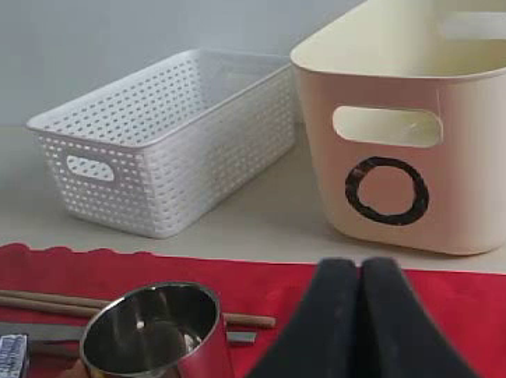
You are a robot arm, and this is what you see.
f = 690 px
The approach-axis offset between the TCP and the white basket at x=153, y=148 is 37.0 centimetres.
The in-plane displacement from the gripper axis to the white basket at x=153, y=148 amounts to 14.5 centimetres left and 12.5 centimetres down.
